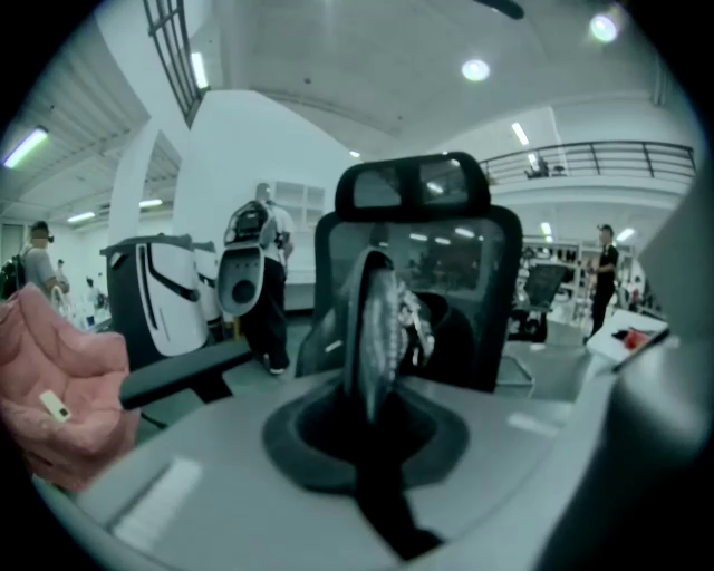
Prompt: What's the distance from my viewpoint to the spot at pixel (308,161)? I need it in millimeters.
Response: 2014 millimeters.

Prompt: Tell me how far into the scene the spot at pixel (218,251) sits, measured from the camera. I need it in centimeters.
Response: 157.8 centimeters.

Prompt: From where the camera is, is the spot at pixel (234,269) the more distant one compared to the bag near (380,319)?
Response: Yep.

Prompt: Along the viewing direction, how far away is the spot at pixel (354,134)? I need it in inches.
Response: 176.7 inches.

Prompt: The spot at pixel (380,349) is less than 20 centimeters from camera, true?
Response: Yep.

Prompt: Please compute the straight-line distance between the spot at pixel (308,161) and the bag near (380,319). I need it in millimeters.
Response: 2746 millimeters.

